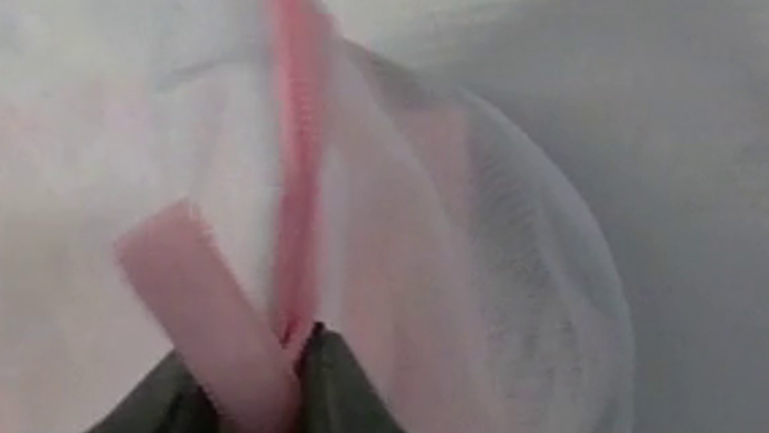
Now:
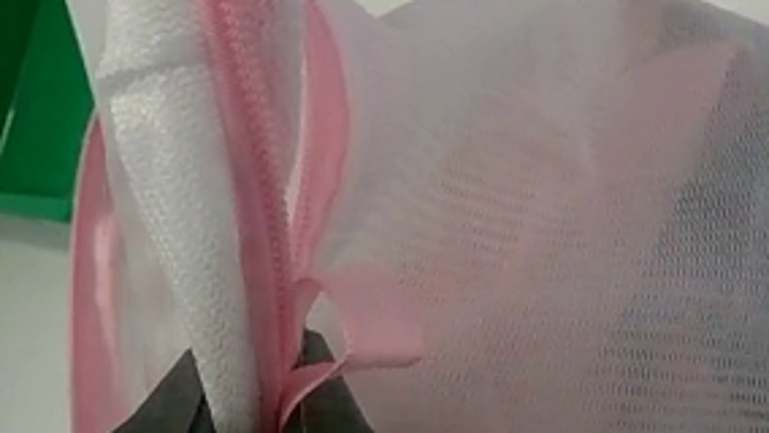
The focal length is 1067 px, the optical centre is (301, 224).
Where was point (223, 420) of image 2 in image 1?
on the gripper
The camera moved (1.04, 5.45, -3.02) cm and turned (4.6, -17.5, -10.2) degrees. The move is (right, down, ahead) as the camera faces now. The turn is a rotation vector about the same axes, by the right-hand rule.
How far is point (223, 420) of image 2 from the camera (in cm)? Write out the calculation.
Match in image 1: it moves with the camera, so can't triangulate
Depth: about 10.7 cm
